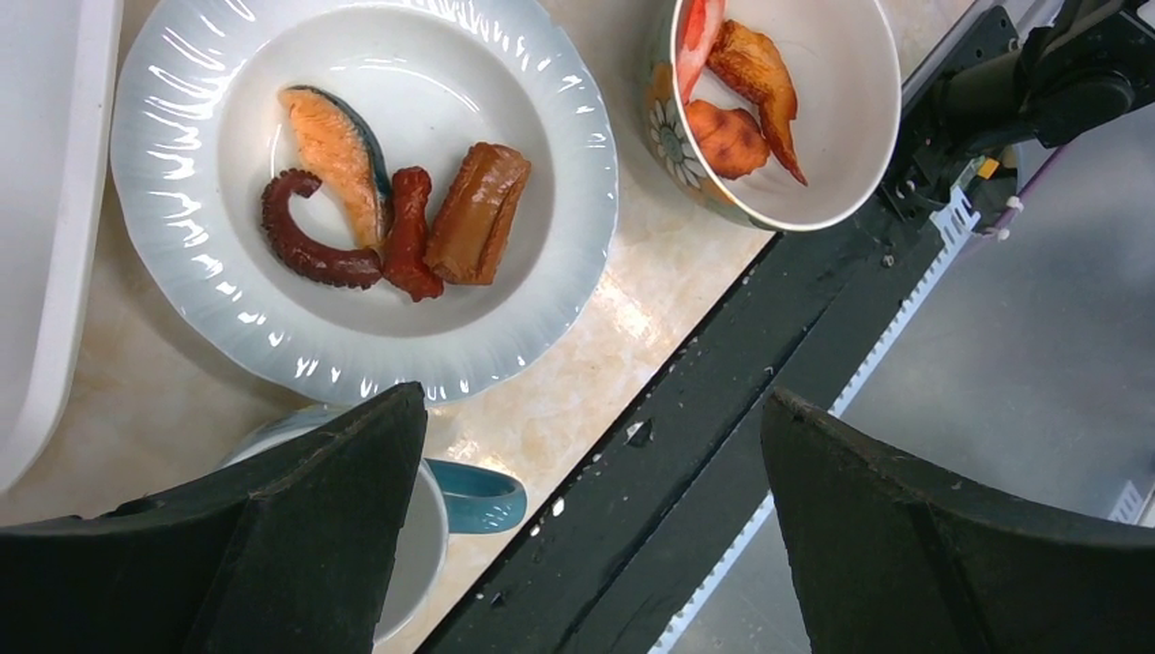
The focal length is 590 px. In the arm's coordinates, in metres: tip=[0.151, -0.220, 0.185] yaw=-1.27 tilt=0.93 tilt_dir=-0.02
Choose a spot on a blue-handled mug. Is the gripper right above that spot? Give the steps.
Blue-handled mug: at (467, 500)
Where the gripper would land: (472, 367)
Gap right in the picture: about -0.011 m
Gap up in the picture: about -0.050 m
Picture right, in the arm's axes = (cos(yaw), sin(yaw)) = (cos(-1.27), sin(-1.27)) = (0.296, -0.955)
Picture up, in the arm's axes = (-sin(yaw), cos(yaw)) = (0.955, 0.296)
Move = gap right * picture right + gap up * picture up = -0.011 * (0.296, -0.955) + (-0.050) * (0.955, 0.296) = (-0.051, -0.004) m
Goal = tip + move = (0.151, -0.220) + (-0.051, -0.004) = (0.100, -0.224) m
Length of the move = sqrt((-0.051)^2 + (-0.004)^2) = 0.051 m
Lined up (within 0.02 m)? 0.051 >= 0.02, so no
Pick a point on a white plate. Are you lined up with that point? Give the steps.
White plate: at (459, 74)
Where the gripper would land: (472, 367)
Gap right in the picture: about -0.003 m
Gap up in the picture: about 0.142 m
Picture right, in the arm's axes = (cos(yaw), sin(yaw)) = (cos(-1.27), sin(-1.27)) = (0.296, -0.955)
Picture up, in the arm's axes = (-sin(yaw), cos(yaw)) = (0.955, 0.296)
Move = gap right * picture right + gap up * picture up = -0.003 * (0.296, -0.955) + 0.142 * (0.955, 0.296) = (0.135, 0.045) m
Goal = tip + move = (0.151, -0.220) + (0.135, 0.045) = (0.286, -0.175) m
Length of the move = sqrt(0.135^2 + 0.045^2) = 0.142 m
Lined up (within 0.02 m)? 0.142 >= 0.02, so no
